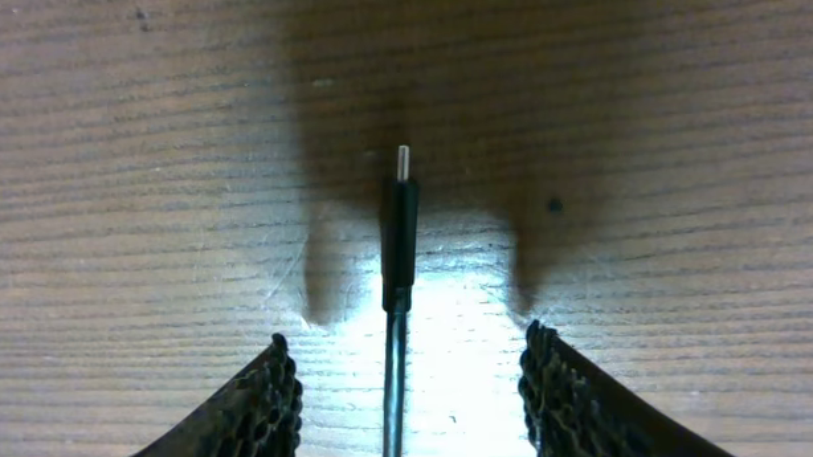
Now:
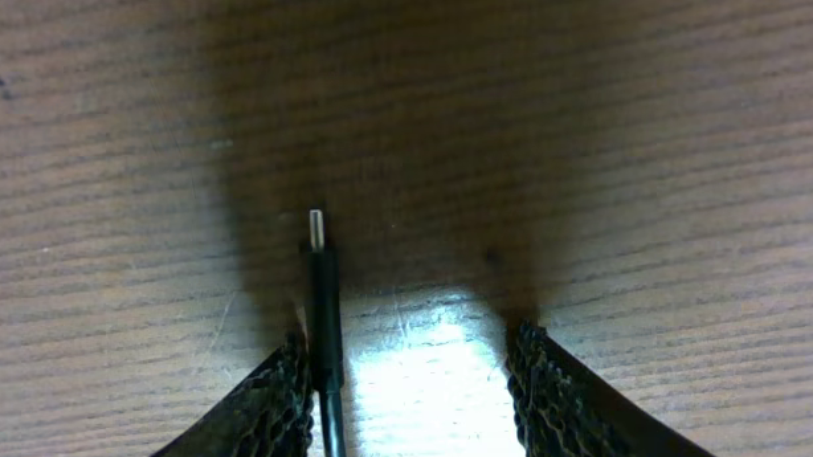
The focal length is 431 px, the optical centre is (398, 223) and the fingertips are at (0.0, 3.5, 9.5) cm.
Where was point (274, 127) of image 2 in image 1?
[372, 70]
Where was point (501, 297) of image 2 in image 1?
[557, 247]
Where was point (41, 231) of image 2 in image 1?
[156, 151]
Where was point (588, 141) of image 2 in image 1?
[658, 102]
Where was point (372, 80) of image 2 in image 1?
[464, 32]
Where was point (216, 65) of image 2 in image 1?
[327, 10]
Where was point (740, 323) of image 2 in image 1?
[784, 293]
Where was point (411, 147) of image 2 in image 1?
[492, 97]
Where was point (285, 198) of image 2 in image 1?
[372, 137]
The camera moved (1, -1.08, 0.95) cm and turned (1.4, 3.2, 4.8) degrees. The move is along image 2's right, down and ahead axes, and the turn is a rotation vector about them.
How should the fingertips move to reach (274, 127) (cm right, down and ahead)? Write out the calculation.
Match in image 1: (372, 70)
Lens distortion: small
With the camera's turn undone = (372, 70) rotated by (-1.4, -3.2, -4.8) degrees = (336, 85)
Parallax in x = 336 - 274 = 62 px
Pixels from centre = 336 - 398 = -62 px
Depth = (focal length * move right - pixels from centre * move ahead) / parallax = (431 * 1 - (-62) * 0.95) / 62 = (431 - (-58.9)) / 62 = 489.9 / 62 = 7.9 cm
Right of the camera = (x - centre x) * depth / focal length = (274 - 398) * 7.9 / 431 = -2.3 cm
Down from the camera = (y - centre y) * depth / focal length = (127 - 223) * 7.9 / 431 = -1.8 cm
Offset = (right, down, depth) - fingertips = (-2.3, -1.8, 7.9) - (0.0, 3.5, 9.5) = (-2.3, -5.3, -1.6) cm
Between the fingers? no
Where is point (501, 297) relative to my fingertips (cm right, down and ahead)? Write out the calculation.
Match in image 1: (557, 247)
Lens distortion: small
With the camera's turn undone = (557, 247) rotated by (-1.4, -3.2, -4.8) degrees = (532, 245)
Parallax in y = 245 - 297 = -52 px
Pixels from centre = 245 - 223 = 22 px
Depth = (focal length * move down - pixels from centre * move ahead) / parallax = (431 * (-1.08) - 22 * 0.95) / (-52) = (-465.48 - 20.9) / (-52) = -486.38 / (-52) = 9.4 cm
Right of the camera = (x - centre x) * depth / focal length = (501 - 398) * 9.4 / 431 = 2.2 cm
Down from the camera = (y - centre y) * depth / focal length = (297 - 223) * 9.4 / 431 = 1.6 cm
Offset = (right, down, depth) - fingertips = (2.2, 1.6, 9.4) - (0.0, 3.5, 9.5) = (2.2, -1.9, -0.1) cm
Between the fingers? maybe
